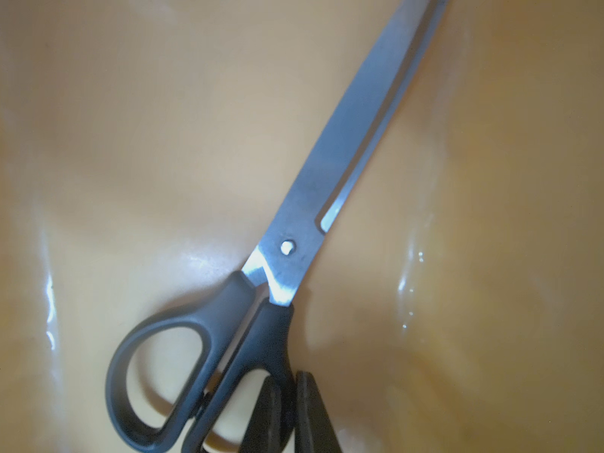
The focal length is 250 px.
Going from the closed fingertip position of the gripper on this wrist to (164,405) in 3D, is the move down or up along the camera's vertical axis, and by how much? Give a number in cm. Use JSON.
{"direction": "down", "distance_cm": 1.8}

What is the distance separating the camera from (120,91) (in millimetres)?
86

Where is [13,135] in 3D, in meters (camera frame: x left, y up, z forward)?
(0.102, 0.030, 0.086)

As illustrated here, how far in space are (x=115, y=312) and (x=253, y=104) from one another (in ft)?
0.31

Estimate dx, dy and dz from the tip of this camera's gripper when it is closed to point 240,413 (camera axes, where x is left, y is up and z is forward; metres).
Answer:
(0.022, -0.019, 0.009)

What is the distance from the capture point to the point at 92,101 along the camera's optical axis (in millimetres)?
87

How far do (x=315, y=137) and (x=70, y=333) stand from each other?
0.12m

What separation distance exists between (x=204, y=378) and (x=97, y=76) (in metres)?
0.11

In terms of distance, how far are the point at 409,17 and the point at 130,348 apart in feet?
0.48

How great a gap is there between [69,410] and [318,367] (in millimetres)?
107

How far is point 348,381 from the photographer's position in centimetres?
10.5

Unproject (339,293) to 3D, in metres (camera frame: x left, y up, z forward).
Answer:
(-0.015, -0.026, 0.105)

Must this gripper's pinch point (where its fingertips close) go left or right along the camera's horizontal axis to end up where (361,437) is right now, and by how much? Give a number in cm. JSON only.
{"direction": "right", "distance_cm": 2.9}

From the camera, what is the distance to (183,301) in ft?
0.33

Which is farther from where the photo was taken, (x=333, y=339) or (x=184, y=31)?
(x=333, y=339)

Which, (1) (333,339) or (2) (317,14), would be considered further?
(1) (333,339)

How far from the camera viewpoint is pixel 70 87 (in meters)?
0.09

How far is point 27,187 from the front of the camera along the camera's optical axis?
0.09m

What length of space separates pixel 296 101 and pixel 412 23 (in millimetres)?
41

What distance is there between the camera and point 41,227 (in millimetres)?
94

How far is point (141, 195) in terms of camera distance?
3.59 inches

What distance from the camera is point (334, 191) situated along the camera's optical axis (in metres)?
0.09

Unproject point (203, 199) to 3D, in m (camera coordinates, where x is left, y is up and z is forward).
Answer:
(0.037, 0.009, 0.093)

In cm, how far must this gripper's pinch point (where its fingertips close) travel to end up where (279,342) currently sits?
1.3

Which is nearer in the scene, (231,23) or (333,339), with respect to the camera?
(231,23)
